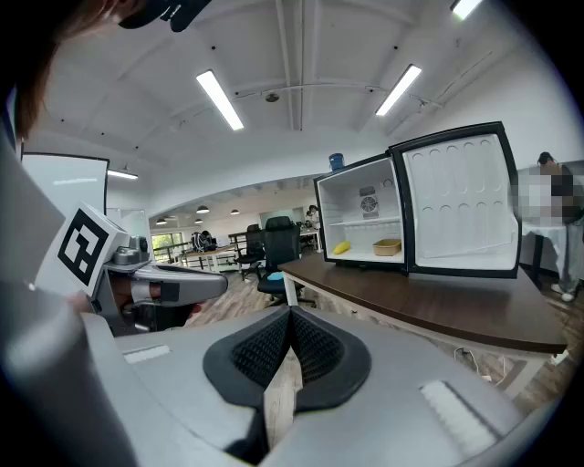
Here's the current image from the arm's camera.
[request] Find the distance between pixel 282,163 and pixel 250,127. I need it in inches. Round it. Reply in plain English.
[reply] As the crow flies, pixel 282,163 to pixel 250,127 is 46 in.
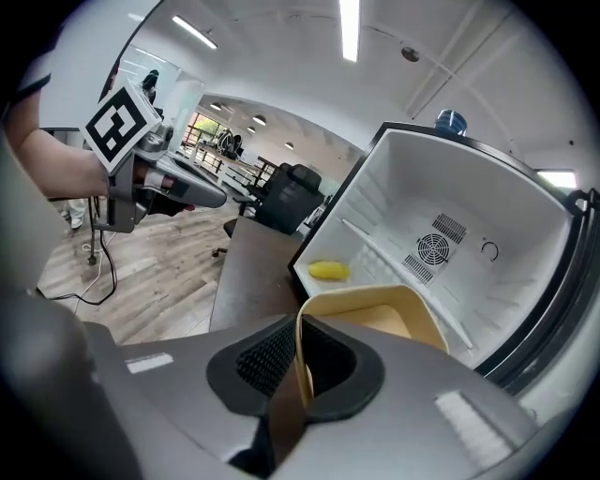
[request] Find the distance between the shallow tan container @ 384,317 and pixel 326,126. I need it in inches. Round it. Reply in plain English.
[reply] As the crow flies, the shallow tan container @ 384,317 to pixel 326,126 is 123 in.
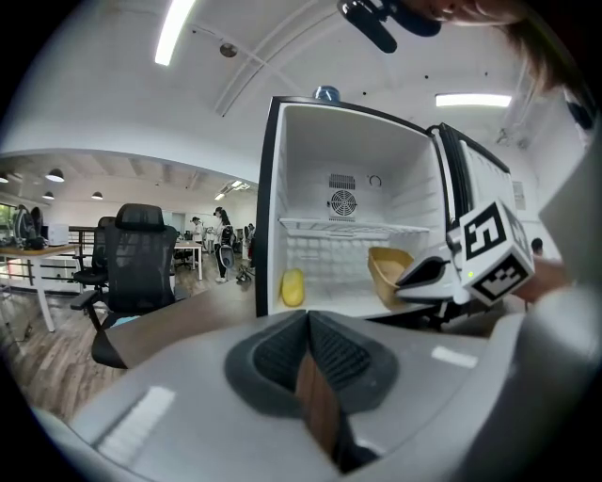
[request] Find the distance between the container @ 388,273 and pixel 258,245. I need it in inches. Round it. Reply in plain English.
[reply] As the crow flies, the container @ 388,273 to pixel 258,245 is 12 in.
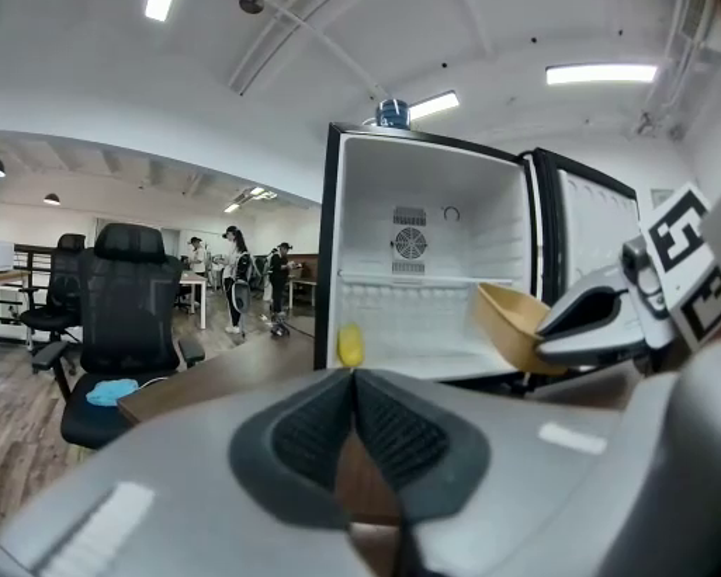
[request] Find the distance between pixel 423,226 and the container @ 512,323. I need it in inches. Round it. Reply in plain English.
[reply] As the crow flies, pixel 423,226 to the container @ 512,323 is 16 in.
